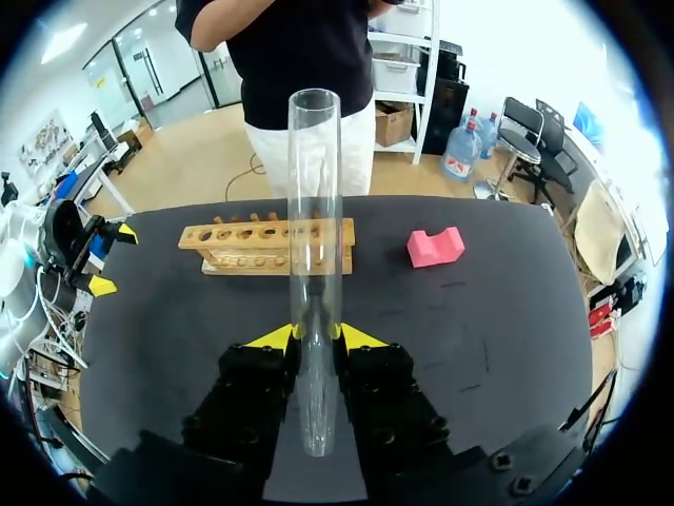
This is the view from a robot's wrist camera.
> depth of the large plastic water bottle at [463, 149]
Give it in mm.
1239 mm
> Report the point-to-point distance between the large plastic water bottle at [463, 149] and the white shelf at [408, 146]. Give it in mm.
433 mm
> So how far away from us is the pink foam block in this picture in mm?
301 mm
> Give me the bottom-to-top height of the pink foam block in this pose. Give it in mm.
40 mm
